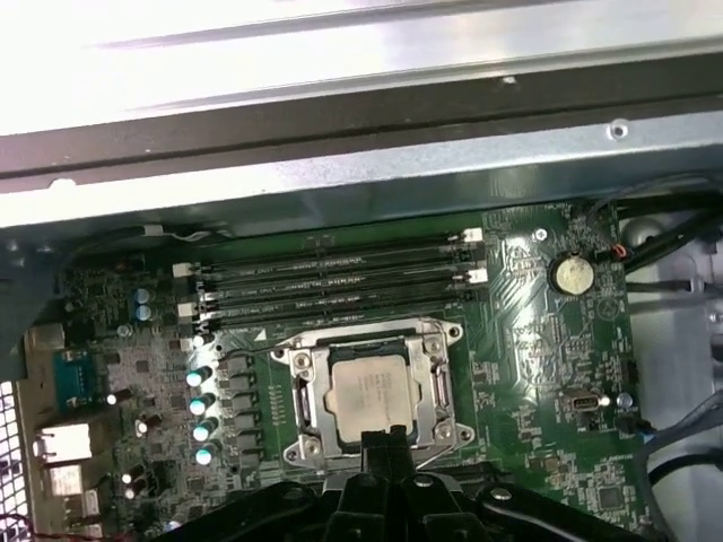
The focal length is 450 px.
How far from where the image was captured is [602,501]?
0.789 feet

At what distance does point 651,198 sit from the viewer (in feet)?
0.84

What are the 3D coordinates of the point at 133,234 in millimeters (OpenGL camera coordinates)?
(-96, 18, -190)

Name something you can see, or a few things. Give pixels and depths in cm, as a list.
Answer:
- green motherboard [531,340]: 24.0 cm
- cpu cover [303,364]: 23.4 cm

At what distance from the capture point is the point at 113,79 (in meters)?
0.27

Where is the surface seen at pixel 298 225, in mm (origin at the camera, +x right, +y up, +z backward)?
(-31, 26, -228)

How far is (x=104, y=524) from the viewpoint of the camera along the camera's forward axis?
0.23 metres

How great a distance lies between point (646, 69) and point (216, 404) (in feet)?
0.76

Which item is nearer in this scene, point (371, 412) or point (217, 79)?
point (371, 412)

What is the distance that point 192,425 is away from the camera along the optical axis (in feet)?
0.79

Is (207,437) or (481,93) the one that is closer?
(481,93)

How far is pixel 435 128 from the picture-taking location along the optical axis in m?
0.09

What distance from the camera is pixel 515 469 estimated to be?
0.24m

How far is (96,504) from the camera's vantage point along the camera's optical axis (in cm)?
22.5

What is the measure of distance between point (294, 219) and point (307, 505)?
5.61 inches

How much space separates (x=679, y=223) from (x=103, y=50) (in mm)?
352

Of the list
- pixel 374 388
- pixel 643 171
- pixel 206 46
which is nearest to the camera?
pixel 643 171
